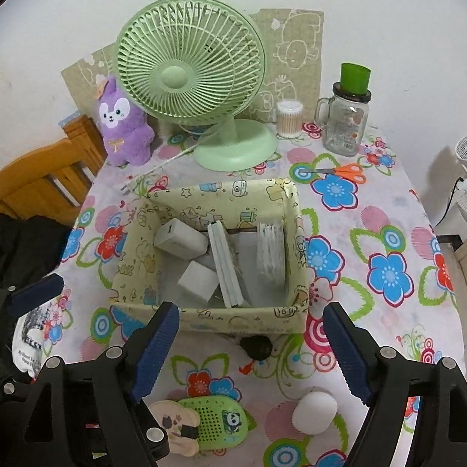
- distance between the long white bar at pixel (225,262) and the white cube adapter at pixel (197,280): 4.3 cm
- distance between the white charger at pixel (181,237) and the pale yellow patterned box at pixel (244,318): 13.6 cm
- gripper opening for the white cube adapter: 4.5 cm
